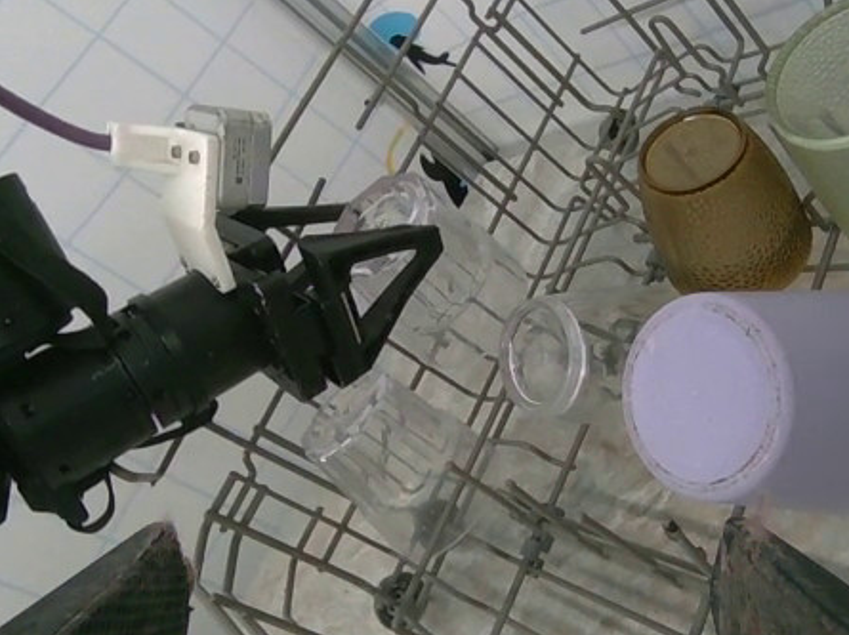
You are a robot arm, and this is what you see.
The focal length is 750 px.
Prompt: how far is the hand from the lilac cup @ (827, 403) at the finger tips
Answer in centimetres. Tell me briefly.
Response: It measures 15.1 centimeters.

